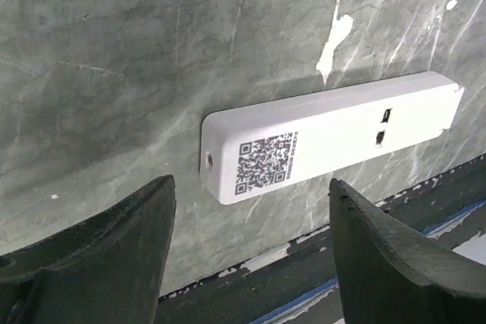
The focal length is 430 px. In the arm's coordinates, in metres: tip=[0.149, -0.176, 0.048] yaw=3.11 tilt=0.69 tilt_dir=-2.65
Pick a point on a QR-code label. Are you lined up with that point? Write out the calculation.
QR-code label: at (264, 161)
Spot straight below the gripper: (217, 154)
Gap right in the image ≈ 0.019 m
Gap up in the image ≈ -0.009 m
Image right, in the arm's axes = (cos(yaw), sin(yaw)) = (cos(3.11), sin(3.11)) = (-1.000, 0.032)
Image up, in the arm's axes = (-sin(yaw), cos(yaw)) = (-0.032, -1.000)
Move = gap right × image right + gap up × image up = 0.019 × (-1.000, 0.032) + (-0.009) × (-0.032, -1.000) = (-0.019, 0.010) m
Target = tip + move = (0.149, -0.176) + (-0.019, 0.010) = (0.130, -0.166) m
Length of the move = √((-0.019)² + 0.010²) = 0.021 m
Lined up (within 0.02 m)? 0.021 ≥ 0.02, so no
